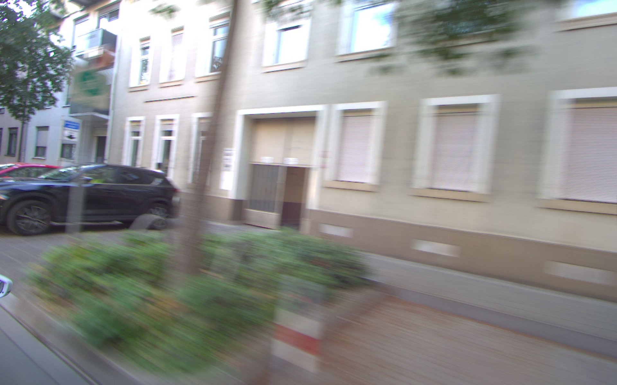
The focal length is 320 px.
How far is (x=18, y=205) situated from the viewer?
633 cm

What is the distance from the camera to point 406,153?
25.7 feet

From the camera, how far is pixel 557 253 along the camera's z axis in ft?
20.2

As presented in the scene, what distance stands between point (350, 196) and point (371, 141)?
1.51 m

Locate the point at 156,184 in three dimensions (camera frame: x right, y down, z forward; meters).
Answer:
(-4.23, -0.43, 8.74)

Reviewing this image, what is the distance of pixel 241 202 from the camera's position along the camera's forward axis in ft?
36.9

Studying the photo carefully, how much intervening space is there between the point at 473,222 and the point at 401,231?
1.59 m

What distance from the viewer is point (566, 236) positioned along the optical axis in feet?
20.2

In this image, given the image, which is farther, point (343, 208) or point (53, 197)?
point (343, 208)

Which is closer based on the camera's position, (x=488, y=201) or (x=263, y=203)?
(x=488, y=201)

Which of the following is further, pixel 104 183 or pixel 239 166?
pixel 239 166

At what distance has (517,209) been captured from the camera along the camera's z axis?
6.59m

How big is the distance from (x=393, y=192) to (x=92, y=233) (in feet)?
24.4

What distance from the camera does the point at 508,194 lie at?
21.9ft

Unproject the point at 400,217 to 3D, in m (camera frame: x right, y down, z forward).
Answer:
(2.25, 0.39, 7.82)

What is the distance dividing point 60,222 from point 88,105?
4729 mm

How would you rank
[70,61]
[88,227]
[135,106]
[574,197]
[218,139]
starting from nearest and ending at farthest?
1. [218,139]
2. [70,61]
3. [574,197]
4. [88,227]
5. [135,106]

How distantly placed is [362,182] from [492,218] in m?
3.18

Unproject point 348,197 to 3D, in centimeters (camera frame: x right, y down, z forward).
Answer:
(104, -11, 861)

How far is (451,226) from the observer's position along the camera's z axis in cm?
722

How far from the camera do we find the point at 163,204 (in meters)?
9.09

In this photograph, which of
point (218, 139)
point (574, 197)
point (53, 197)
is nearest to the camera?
point (218, 139)

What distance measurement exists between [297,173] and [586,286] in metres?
10.2
